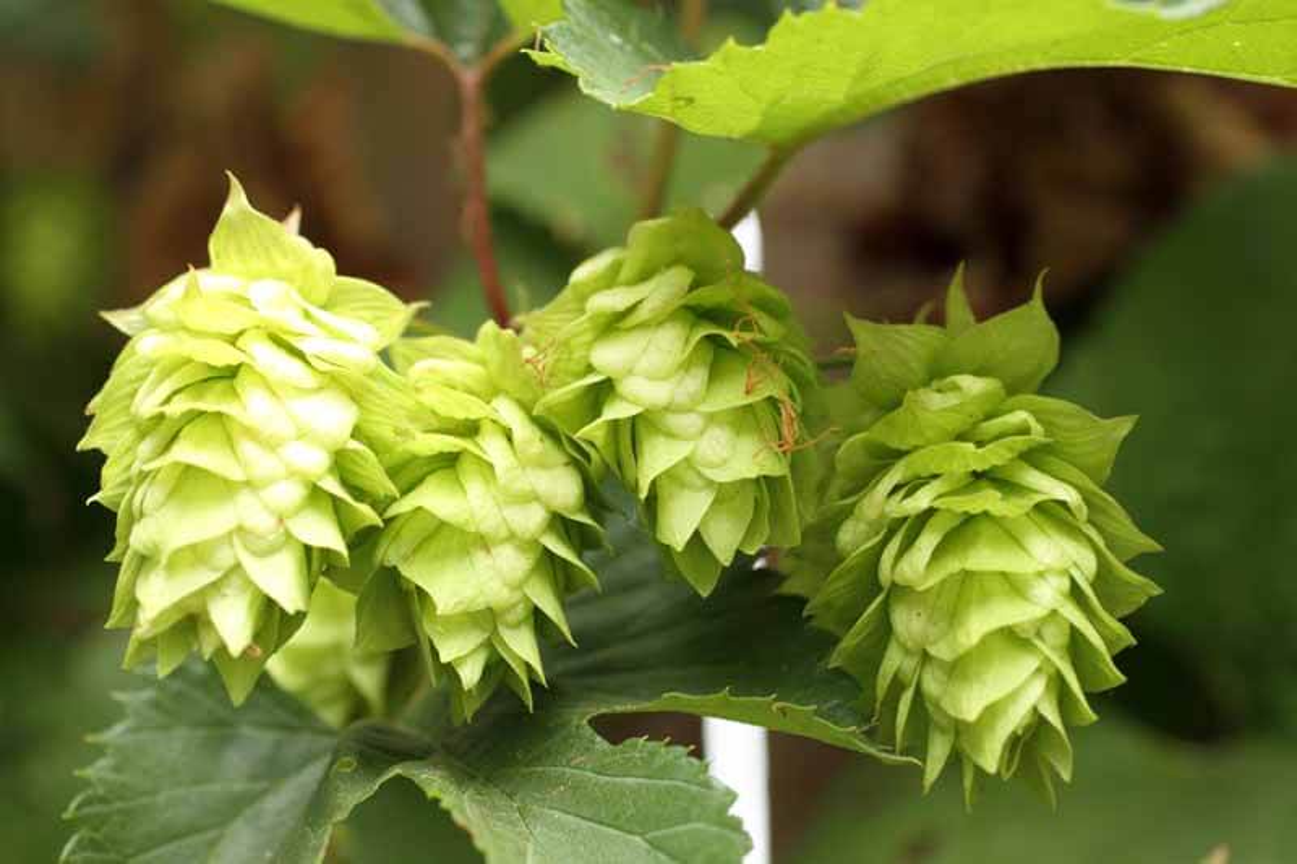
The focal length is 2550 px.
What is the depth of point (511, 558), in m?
0.198
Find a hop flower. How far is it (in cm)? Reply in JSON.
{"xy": [237, 446], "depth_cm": 19.1}
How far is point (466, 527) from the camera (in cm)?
19.6
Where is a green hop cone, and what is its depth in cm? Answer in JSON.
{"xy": [973, 545], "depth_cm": 19.5}
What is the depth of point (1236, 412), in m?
0.320
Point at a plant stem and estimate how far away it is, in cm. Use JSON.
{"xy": [477, 188], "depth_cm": 24.7}
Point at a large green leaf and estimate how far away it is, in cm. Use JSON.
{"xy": [487, 761], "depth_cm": 21.1}
